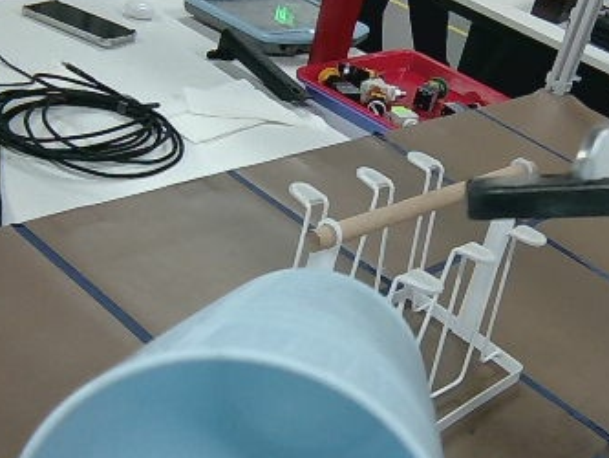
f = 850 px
<question>Distance from camera to the surface at (97,140) minus distance to the surface at (357,367): what is it? A rough figure will do. Reply in plain English.</question>
<answer>91 centimeters, approximately.</answer>
<question>how far is the surface at (328,101) from the surface at (558,244) in real life
A rough figure will do. Reply in plain English.</question>
<answer>47 centimeters or so.</answer>
<question>Say whether the surface at (214,447) is located less than 10 centimeters from the camera that shot this. (yes/no)</question>
<answer>No</answer>
